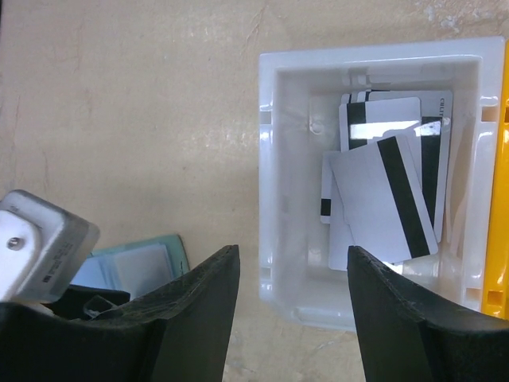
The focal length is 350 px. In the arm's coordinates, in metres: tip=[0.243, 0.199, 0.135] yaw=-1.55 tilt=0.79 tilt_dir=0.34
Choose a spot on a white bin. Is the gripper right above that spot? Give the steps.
White bin: at (308, 77)
Going straight down, the gripper lands at: (339, 220)
Offset right in the image: about -0.008 m
Offset up in the image: about 0.089 m
Image right, in the arm's axes = (cos(yaw), sin(yaw)) = (cos(-1.55), sin(-1.55)) = (0.021, -1.000)
Image up, in the arm's axes = (-sin(yaw), cos(yaw)) = (1.000, 0.021)
Move = offset right * image right + offset up * image up = -0.008 * (0.021, -1.000) + 0.089 * (1.000, 0.021) = (0.089, 0.010) m
Target = tip + move = (0.243, 0.199) + (0.089, 0.010) = (0.332, 0.209) m
Length of the move = sqrt(0.089^2 + 0.010^2) = 0.090 m
Lined up (within 0.02 m)? 0.090 >= 0.02, so no
